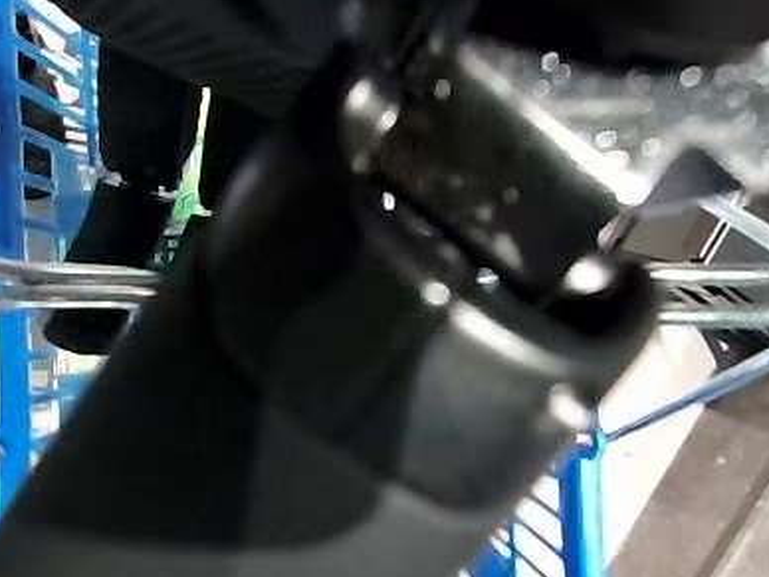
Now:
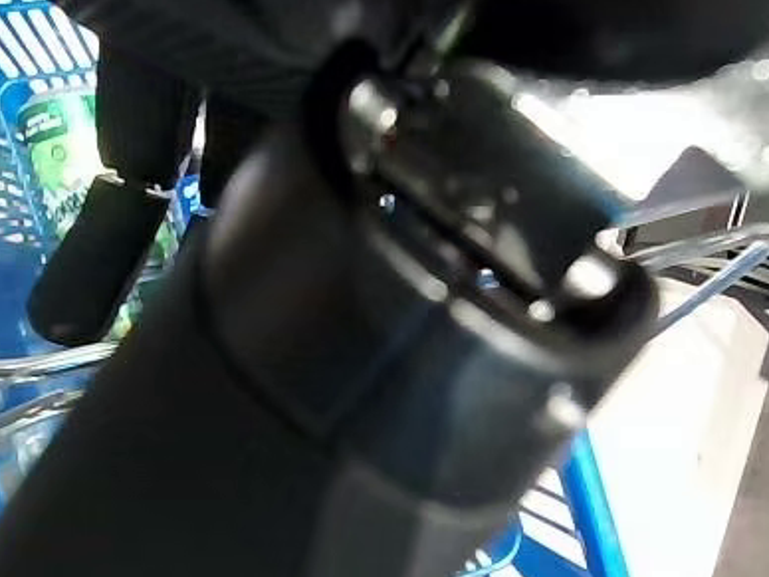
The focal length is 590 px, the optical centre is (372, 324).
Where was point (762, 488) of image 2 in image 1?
[673, 496]
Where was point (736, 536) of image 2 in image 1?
[639, 533]
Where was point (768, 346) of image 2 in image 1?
[712, 373]
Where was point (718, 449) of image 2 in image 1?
[644, 453]
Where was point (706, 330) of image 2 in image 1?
[664, 346]
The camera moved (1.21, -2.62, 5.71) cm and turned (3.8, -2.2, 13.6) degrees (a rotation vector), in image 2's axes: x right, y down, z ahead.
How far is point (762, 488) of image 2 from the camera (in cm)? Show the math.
Match in image 1: (673, 496)
Lens distortion: small
Without the rotation = (673, 496) rotated by (-3.8, 2.2, -13.6) degrees = (746, 461)
Shift in y = 461 − 488 = -27 px
Pixels from centre = 461 − 324 = 137 px
Depth = (focal length × move down − pixels from centre × move ahead) / shift = (590 × (-2.62) − 137 × 5.71) / (-27) = (-1545.8 − 782.27) / (-27) = -2328.07 / (-27) = 86.2 cm
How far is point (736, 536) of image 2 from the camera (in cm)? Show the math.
Match in image 1: (639, 533)
Lens distortion: small
Without the rotation = (639, 533) rotated by (-3.8, 2.2, -13.6) degrees = (722, 507)
Shift in y = 507 − 536 = -29 px
Pixels from centre = 507 − 324 = 183 px
Depth = (focal length × move down − pixels from centre × move ahead) / shift = (590 × (-2.62) − 183 × 5.71) / (-29) = (-1545.8 − 1044.93) / (-29) = -2590.73 / (-29) = 89.3 cm
